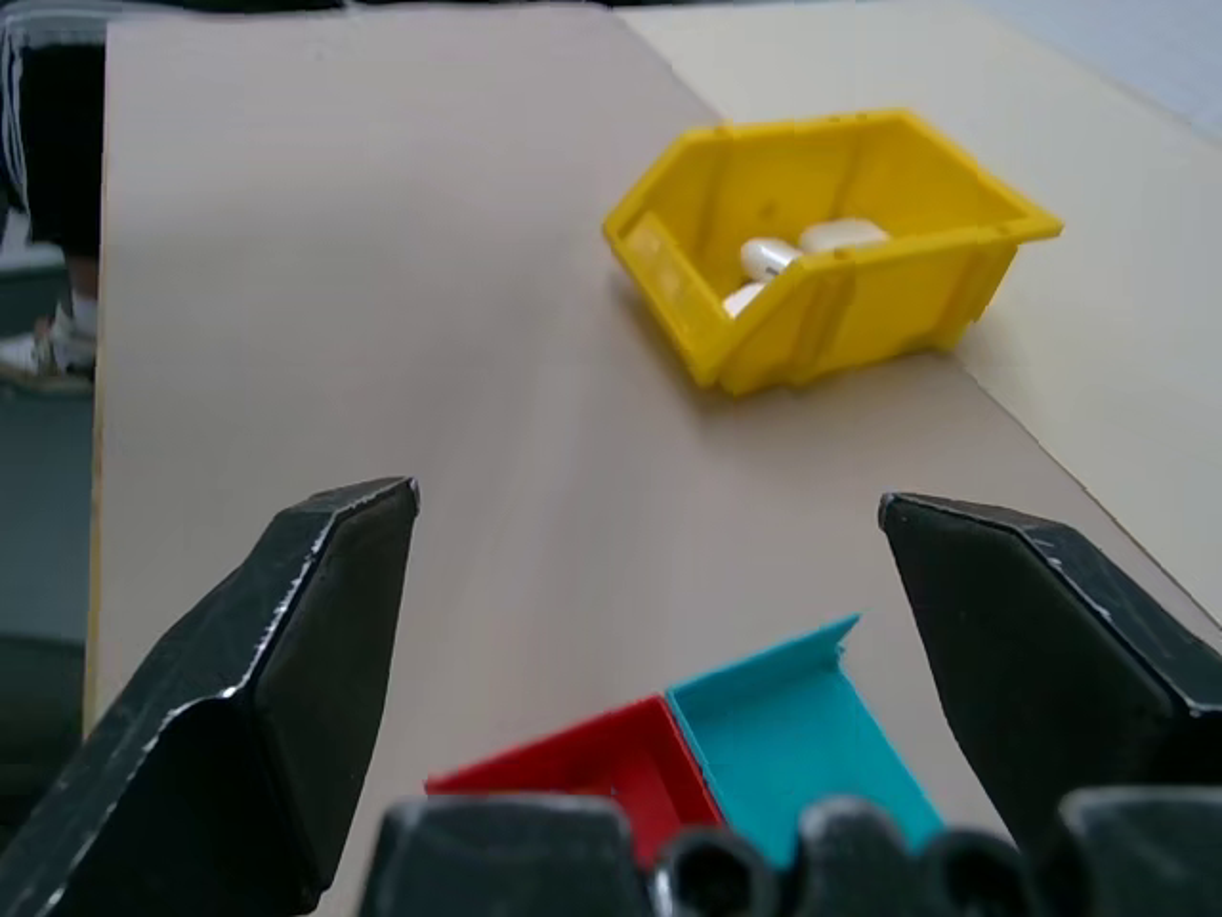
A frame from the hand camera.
How big is the yellow bin along its longest side? Roughly is fine.
About 0.19 m
